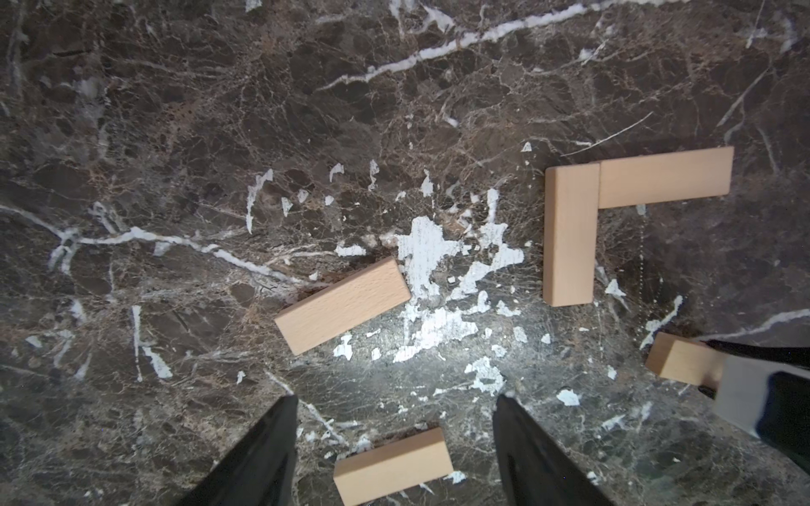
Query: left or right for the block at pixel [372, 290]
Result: My answer: left.
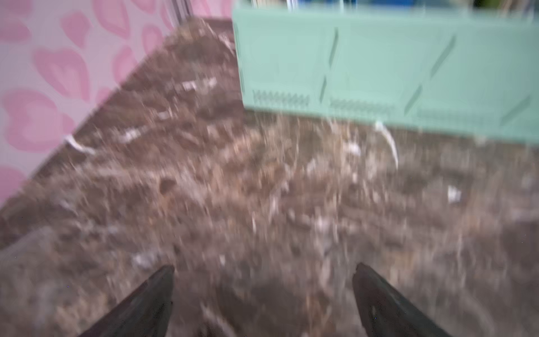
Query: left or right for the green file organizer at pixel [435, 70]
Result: My answer: right.
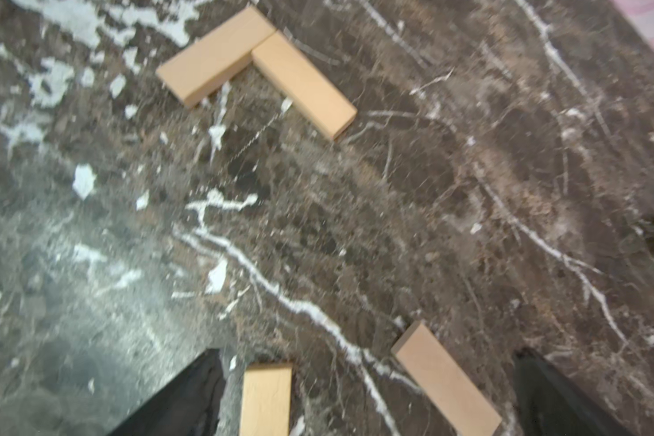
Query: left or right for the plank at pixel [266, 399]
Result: My answer: left.
